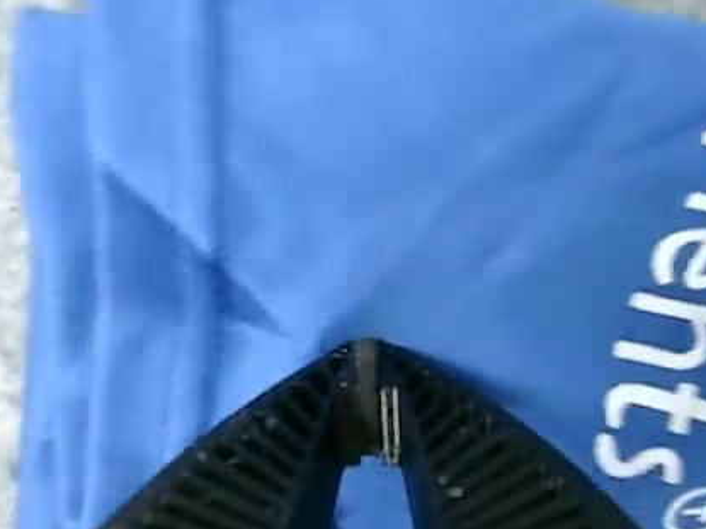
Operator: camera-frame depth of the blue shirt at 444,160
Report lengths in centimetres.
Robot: 12.2 cm
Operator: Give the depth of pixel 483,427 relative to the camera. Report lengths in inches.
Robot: 4.2 in
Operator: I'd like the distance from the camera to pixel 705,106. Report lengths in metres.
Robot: 0.115 m
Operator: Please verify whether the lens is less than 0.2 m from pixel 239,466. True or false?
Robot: True
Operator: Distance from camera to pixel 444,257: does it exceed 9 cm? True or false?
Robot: True
